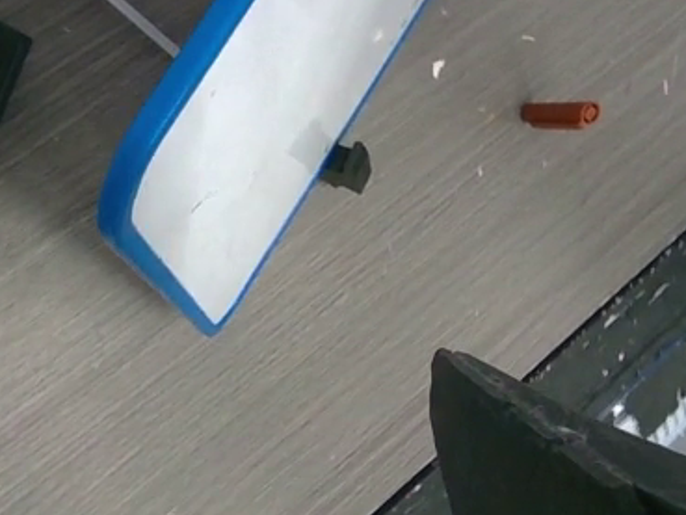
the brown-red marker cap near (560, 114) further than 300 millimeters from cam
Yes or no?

Yes

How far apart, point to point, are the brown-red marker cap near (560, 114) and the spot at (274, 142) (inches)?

9.7 inches

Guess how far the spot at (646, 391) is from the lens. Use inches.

The depth is 22.3 inches.

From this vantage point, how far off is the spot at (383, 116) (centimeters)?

It's about 40.5 centimeters away.

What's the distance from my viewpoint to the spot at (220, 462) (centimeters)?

37.8 centimeters, roughly.

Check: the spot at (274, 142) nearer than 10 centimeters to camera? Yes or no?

No

